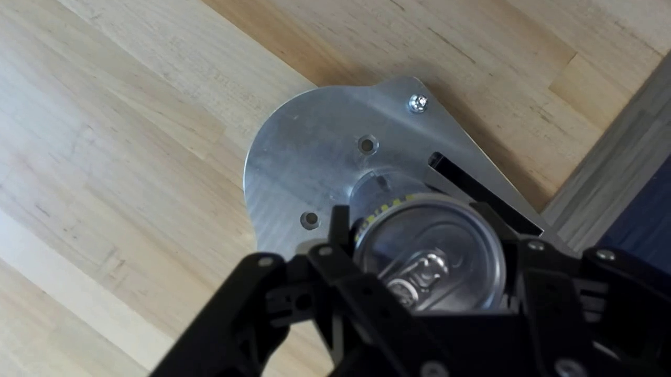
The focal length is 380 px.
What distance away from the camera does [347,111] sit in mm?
289

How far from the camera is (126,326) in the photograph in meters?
0.32

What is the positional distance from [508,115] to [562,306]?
0.24 meters

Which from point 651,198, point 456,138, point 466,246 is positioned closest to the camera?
point 466,246

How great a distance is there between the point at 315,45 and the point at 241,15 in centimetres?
6.3

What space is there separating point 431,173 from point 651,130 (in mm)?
1212

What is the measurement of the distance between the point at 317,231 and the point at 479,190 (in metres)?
0.13

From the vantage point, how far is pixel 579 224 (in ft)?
3.76

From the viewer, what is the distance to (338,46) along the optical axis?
0.30 m

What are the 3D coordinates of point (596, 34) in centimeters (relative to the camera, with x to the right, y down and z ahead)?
(19.5, -11.7, 29.1)

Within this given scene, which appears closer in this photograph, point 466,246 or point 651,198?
point 466,246

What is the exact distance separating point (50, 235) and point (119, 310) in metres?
0.08

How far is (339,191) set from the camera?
29.3cm

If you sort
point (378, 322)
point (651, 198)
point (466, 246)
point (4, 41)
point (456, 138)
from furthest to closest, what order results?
point (651, 198)
point (4, 41)
point (456, 138)
point (466, 246)
point (378, 322)

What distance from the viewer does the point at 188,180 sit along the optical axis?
0.31m

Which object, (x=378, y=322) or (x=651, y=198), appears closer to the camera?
(x=378, y=322)

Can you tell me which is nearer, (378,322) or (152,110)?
(378,322)

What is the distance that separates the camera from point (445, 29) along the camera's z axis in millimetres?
295

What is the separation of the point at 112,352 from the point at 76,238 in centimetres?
9.9

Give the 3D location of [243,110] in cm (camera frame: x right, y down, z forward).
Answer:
(-7.6, -6.3, 30.5)

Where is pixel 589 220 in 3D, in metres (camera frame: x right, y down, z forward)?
(0.746, 0.093, 1.146)

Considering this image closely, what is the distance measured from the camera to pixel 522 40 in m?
0.29

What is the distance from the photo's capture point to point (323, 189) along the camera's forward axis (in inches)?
11.56
